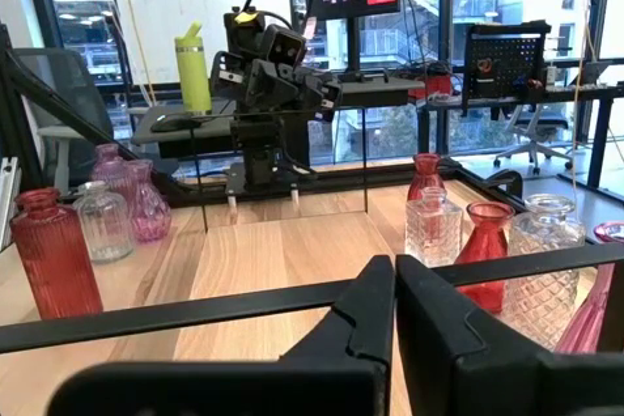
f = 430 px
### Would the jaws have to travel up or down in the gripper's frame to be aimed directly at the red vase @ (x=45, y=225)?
Down

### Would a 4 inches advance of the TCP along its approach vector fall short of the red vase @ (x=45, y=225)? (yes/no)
Yes

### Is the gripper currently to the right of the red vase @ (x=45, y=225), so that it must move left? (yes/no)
Yes

